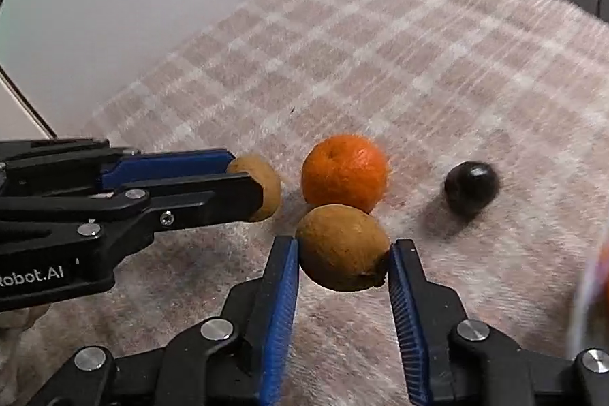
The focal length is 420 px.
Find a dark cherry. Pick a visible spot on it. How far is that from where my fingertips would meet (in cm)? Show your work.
Where the fingertips would meet: pixel (342, 259), depth ≈ 12.9 cm
Dark cherry: pixel (470, 182), depth ≈ 17.0 cm
Forward = object depth − fingertip depth = 17.0 − 12.9 = 4.1 cm
Right of the fingertips ≈ 5.4 cm
Down from the fingertips ≈ -2.0 cm
Total distance = √(forward² + right² + down²) = √(4.1² + 5.4² + (-2.0)²) = 7.1 cm
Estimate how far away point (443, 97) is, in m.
0.233
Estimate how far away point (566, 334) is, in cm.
13.6
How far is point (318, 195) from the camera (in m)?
0.185
